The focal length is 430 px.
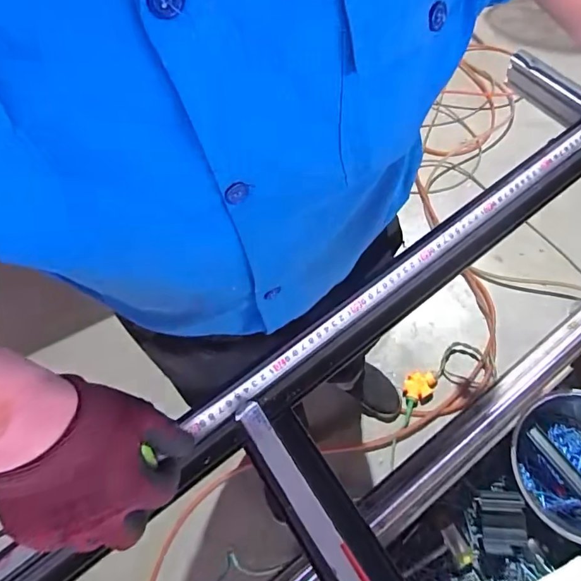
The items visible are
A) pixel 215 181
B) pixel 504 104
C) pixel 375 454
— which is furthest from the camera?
pixel 504 104

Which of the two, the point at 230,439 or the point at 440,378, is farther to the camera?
the point at 440,378

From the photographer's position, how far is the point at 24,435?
33.1cm

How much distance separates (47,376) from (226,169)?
0.721ft

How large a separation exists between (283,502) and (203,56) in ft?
1.223

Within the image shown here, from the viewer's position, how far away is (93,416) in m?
0.349

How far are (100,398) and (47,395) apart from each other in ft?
0.112

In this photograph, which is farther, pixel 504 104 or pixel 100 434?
pixel 504 104

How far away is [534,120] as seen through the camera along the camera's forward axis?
65.39 inches

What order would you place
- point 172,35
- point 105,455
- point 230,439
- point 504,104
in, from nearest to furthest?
point 172,35 < point 105,455 < point 230,439 < point 504,104

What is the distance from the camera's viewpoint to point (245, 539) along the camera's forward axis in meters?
1.268

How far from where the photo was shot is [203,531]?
4.440 ft

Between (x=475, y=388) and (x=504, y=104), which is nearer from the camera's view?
(x=475, y=388)

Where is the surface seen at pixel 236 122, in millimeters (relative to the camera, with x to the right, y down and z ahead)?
(-26, -86, 220)

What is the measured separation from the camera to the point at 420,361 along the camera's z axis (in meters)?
1.369

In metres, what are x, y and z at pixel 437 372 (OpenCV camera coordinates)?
(0.471, 0.256, 1.349)

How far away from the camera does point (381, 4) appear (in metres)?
0.187

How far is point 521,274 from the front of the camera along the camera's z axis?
4.635ft

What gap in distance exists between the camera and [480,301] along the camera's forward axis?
4.675 ft

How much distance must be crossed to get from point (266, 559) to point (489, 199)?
1.126 meters

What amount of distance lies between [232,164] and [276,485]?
310mm

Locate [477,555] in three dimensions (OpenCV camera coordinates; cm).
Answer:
(29.0, 40.3, 67.5)

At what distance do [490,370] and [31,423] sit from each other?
4.181ft
